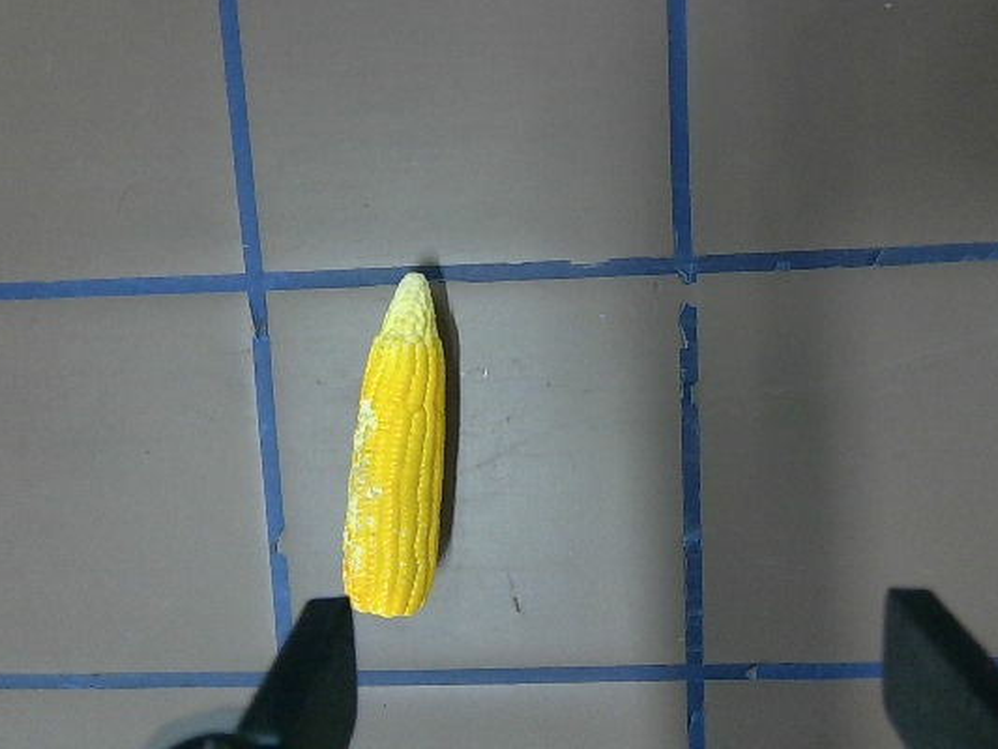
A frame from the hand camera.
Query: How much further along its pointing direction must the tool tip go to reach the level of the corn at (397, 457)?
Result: roughly 0.283 m
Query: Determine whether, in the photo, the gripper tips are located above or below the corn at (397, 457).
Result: below
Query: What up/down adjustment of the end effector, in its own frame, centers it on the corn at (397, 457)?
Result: 0.055 m down
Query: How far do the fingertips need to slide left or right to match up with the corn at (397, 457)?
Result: 0.090 m to the left
